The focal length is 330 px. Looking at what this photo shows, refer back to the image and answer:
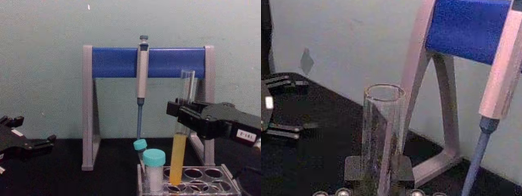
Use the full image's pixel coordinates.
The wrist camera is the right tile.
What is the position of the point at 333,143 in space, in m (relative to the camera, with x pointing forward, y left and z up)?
(0.590, 0.102, -0.079)

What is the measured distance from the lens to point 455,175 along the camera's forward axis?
0.522 meters

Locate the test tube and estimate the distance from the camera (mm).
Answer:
[381,127], 134 mm

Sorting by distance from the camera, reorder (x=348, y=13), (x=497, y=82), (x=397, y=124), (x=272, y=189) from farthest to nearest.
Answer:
(x=348, y=13), (x=272, y=189), (x=497, y=82), (x=397, y=124)

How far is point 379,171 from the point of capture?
14.1 cm

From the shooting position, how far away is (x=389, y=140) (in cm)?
13.6

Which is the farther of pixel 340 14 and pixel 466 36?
pixel 340 14

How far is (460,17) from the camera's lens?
1.239ft

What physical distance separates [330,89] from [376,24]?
25.0 centimetres

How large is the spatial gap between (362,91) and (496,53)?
0.452 meters

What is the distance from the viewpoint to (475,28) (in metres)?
0.365

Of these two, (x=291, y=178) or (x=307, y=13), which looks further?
(x=307, y=13)

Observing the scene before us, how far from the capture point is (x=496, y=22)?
347mm

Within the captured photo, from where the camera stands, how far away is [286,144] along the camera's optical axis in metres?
0.390

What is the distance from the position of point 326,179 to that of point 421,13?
0.273m

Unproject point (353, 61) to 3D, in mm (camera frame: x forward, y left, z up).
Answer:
(735, 84, 81)

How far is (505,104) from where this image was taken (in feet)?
1.068

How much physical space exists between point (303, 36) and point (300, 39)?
19 mm
